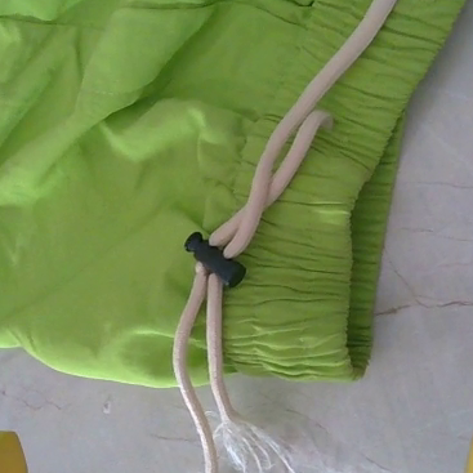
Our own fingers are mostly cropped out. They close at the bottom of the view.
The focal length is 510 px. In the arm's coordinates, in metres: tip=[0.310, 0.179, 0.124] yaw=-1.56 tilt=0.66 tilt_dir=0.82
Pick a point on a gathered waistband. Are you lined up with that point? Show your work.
Gathered waistband: at (320, 253)
Where the gripper would land if it went straight down: (388, 351)
Gap right in the picture ≈ -0.018 m
Gap up in the picture ≈ 0.037 m
Picture right, in the arm's axes = (cos(yaw), sin(yaw)) = (cos(-1.56), sin(-1.56)) = (0.011, -1.000)
Picture up, in the arm's axes = (-sin(yaw), cos(yaw)) = (1.000, 0.011)
Move = gap right × picture right + gap up × picture up = -0.018 × (0.011, -1.000) + 0.037 × (1.000, 0.011) = (0.037, 0.018) m
Goal = tip + move = (0.310, 0.179) + (0.037, 0.018) = (0.347, 0.197) m
Length of the move = √(0.037² + 0.018²) = 0.041 m
Lined up (within 0.02 m)? 0.041 ≥ 0.02, so no
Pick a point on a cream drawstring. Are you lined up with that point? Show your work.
Cream drawstring: at (262, 187)
Where the gripper would land if it went straight down: (388, 351)
Gap right in the picture ≈ -0.032 m
Gap up in the picture ≈ 0.059 m
Picture right, in the arm's axes = (cos(yaw), sin(yaw)) = (cos(-1.56), sin(-1.56)) = (0.011, -1.000)
Picture up, in the arm's axes = (-sin(yaw), cos(yaw)) = (1.000, 0.011)
Move = gap right × picture right + gap up × picture up = -0.032 × (0.011, -1.000) + 0.059 × (1.000, 0.011) = (0.059, 0.033) m
Goal = tip + move = (0.310, 0.179) + (0.059, 0.033) = (0.369, 0.212) m
Length of the move = √(0.059² + 0.033²) = 0.068 m
Lined up (within 0.02 m)? 0.068 ≥ 0.02, so no
